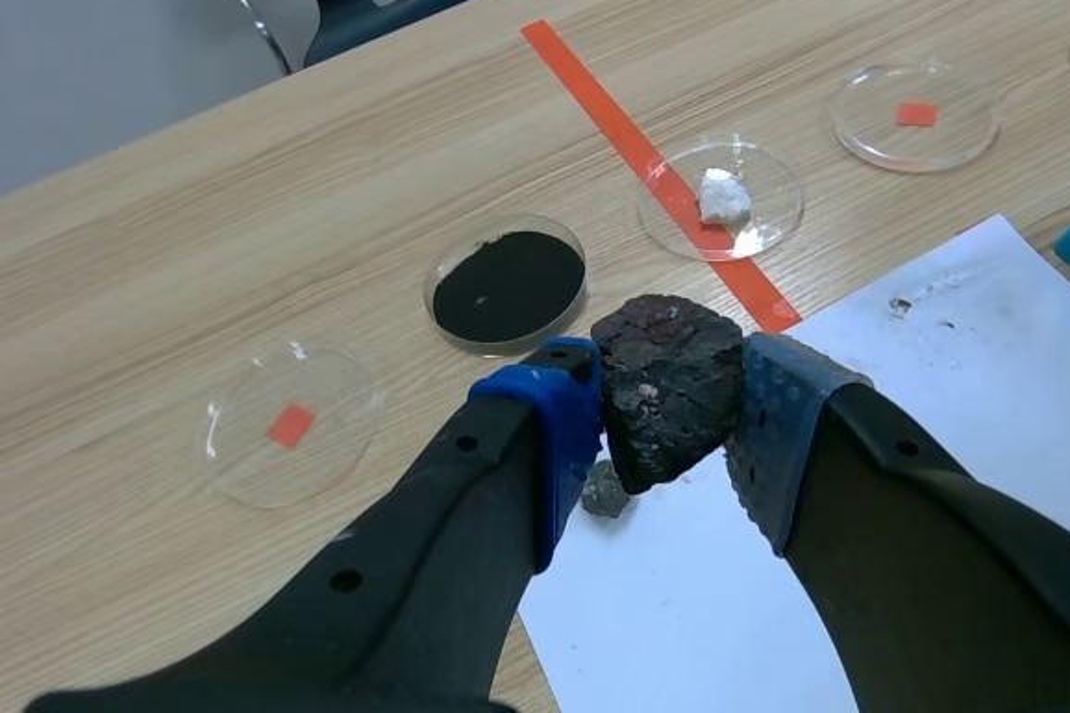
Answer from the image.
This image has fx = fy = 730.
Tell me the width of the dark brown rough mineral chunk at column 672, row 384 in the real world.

1.1 inches

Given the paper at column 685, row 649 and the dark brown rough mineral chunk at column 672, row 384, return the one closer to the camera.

The dark brown rough mineral chunk

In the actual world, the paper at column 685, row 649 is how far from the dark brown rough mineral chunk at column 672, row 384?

6.9 inches

